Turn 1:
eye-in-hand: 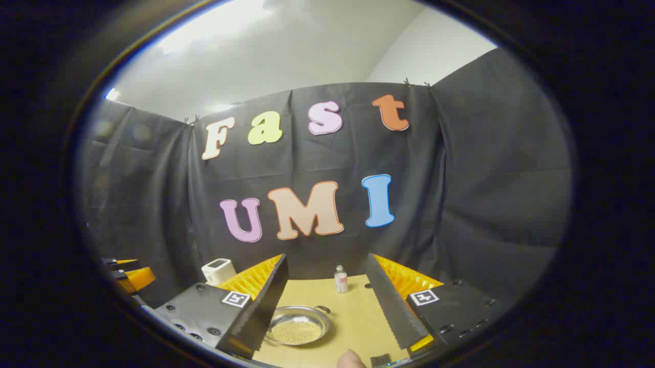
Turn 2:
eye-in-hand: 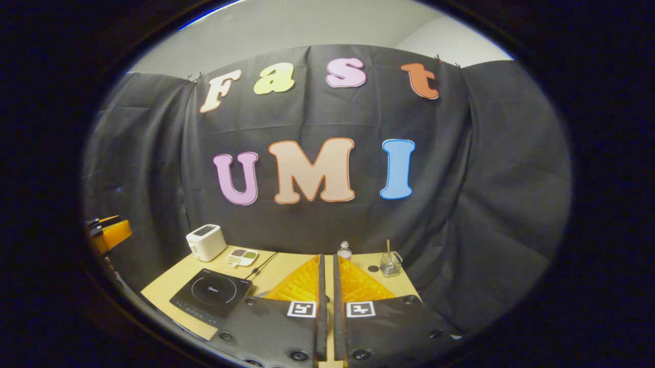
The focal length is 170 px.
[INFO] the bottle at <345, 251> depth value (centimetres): 63.1
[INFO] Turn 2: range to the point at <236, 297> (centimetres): 39.0
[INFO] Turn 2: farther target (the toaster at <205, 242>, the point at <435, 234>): point at <435, 234>
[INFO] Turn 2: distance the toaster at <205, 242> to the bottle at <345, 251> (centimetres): 69.4
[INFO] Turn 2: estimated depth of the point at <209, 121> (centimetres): 69.4
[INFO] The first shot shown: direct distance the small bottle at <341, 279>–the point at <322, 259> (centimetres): 21.6
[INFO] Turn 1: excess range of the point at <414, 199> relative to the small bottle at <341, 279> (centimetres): 16.8
